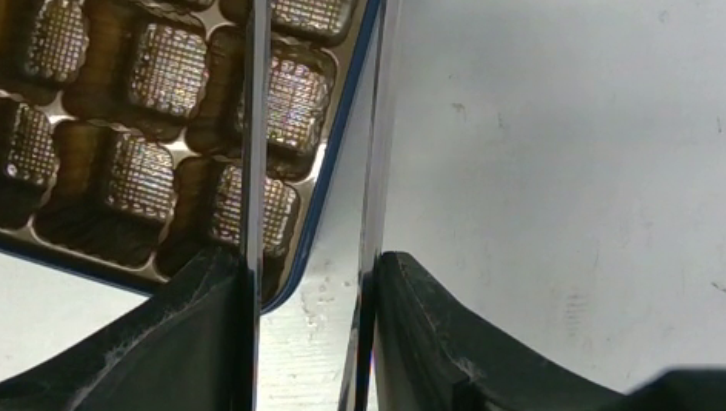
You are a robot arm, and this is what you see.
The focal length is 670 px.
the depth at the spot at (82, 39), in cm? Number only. 21.8
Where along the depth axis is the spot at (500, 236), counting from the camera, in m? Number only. 0.263
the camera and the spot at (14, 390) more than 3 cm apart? Yes.
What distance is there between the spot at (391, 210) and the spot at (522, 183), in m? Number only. 0.051
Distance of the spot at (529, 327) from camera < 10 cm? No.
